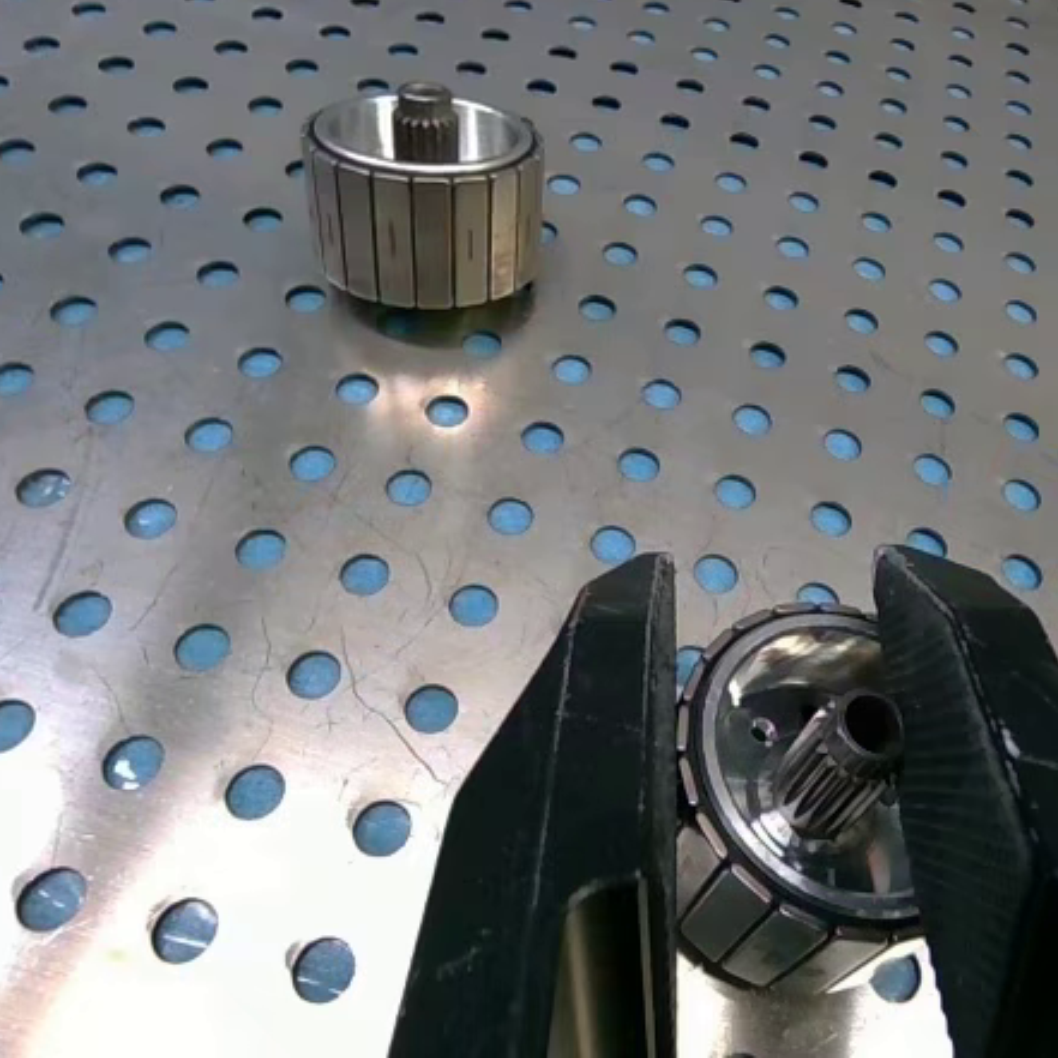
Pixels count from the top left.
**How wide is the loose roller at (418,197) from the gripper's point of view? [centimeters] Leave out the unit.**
3.7

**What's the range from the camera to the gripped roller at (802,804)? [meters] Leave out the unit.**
0.087

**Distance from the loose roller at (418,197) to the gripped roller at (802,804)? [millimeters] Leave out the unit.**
103

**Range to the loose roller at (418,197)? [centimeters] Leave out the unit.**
14.1

